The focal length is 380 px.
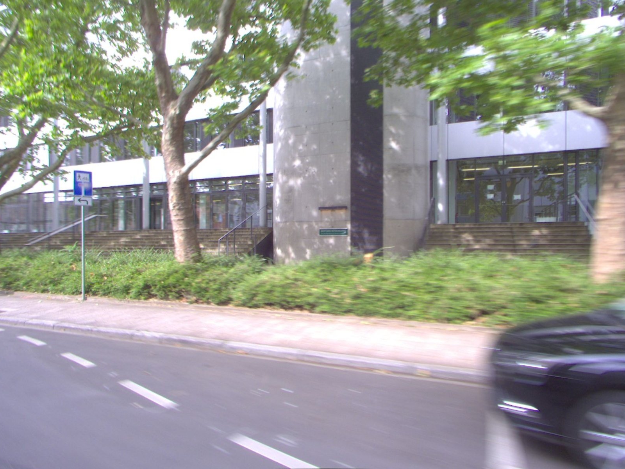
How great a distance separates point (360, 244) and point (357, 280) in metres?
7.62

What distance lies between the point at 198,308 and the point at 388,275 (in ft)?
14.0

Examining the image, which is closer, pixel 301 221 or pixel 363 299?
pixel 363 299

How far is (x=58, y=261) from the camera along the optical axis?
12.6 metres

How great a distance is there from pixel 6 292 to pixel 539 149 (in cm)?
2081

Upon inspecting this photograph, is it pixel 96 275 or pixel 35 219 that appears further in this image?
pixel 35 219

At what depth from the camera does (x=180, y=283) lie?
895cm

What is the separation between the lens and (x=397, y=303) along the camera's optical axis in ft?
23.2

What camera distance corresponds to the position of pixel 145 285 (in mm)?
9484

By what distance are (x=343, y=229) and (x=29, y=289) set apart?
10628mm

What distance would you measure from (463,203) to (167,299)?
22.4 metres

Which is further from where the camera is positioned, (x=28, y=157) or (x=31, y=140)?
(x=28, y=157)

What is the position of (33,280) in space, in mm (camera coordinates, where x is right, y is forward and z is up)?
(-8130, 11351, -1273)

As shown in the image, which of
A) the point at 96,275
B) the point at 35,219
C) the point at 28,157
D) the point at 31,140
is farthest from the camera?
the point at 35,219

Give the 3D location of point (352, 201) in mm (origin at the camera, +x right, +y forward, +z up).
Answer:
(1674, 15711, 1316)

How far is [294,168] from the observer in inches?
660

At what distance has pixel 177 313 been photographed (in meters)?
8.16

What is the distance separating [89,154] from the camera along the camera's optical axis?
2938 cm

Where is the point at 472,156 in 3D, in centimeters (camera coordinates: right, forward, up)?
(771, 1836, 363)

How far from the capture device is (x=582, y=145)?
54.3ft

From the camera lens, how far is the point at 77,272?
429 inches

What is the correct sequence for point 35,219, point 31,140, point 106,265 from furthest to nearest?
point 35,219, point 31,140, point 106,265

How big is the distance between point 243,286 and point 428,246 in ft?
24.7
